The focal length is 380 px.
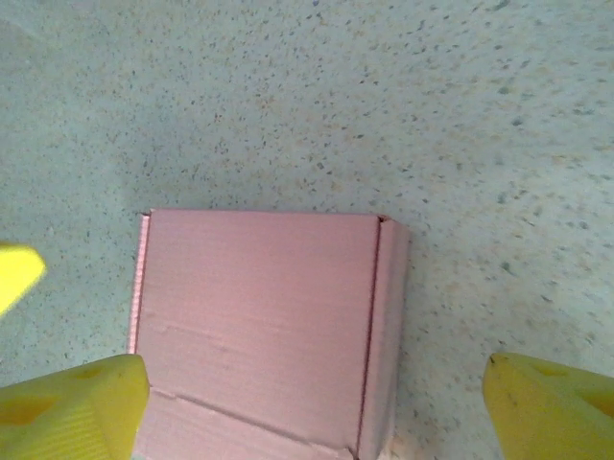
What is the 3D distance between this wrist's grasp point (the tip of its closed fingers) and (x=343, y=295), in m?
0.070

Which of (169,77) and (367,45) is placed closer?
(367,45)

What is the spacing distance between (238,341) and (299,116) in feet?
0.451

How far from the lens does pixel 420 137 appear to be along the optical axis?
0.196 meters

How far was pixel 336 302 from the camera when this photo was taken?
16.2cm

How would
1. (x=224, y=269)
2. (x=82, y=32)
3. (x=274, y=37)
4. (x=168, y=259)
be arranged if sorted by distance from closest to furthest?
(x=224, y=269) → (x=168, y=259) → (x=274, y=37) → (x=82, y=32)

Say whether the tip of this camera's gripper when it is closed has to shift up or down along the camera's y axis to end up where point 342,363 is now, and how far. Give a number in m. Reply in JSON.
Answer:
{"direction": "down", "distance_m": 0.020}

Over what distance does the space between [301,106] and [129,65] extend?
0.596 feet

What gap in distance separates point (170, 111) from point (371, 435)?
258 millimetres

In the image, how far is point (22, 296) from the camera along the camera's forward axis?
35.9 centimetres

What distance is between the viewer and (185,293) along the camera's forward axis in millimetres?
203

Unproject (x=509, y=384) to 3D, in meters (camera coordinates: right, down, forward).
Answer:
(0.044, 0.033, 0.082)

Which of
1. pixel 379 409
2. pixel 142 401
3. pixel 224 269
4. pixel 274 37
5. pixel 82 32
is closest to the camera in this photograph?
pixel 142 401

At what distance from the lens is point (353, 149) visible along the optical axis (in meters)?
0.213

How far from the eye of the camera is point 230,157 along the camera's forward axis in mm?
254

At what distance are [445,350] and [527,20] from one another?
0.534 feet

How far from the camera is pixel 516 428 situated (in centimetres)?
8.0

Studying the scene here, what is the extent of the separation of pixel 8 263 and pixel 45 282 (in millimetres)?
178

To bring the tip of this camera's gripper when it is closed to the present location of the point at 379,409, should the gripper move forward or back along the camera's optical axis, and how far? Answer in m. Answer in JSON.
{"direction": "forward", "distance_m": 0.064}

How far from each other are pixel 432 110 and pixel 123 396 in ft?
0.602

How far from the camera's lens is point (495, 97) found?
0.593ft

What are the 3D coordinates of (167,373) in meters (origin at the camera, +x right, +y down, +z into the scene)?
(-0.077, 0.076, 0.204)

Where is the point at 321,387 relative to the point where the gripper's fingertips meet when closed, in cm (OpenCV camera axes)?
(0.4, 3.2, 6.8)

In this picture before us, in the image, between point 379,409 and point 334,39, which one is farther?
point 334,39

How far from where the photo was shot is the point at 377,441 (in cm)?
15.5

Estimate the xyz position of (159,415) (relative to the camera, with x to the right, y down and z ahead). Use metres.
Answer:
(-0.081, 0.099, 0.203)

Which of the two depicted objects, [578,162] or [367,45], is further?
[367,45]
